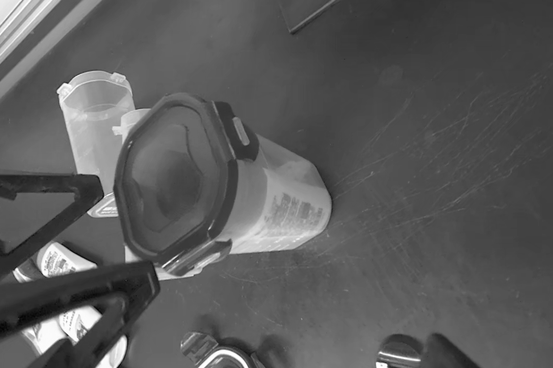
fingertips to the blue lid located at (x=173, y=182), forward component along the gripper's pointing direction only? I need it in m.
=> 0.101 metres
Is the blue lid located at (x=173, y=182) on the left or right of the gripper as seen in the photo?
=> Left
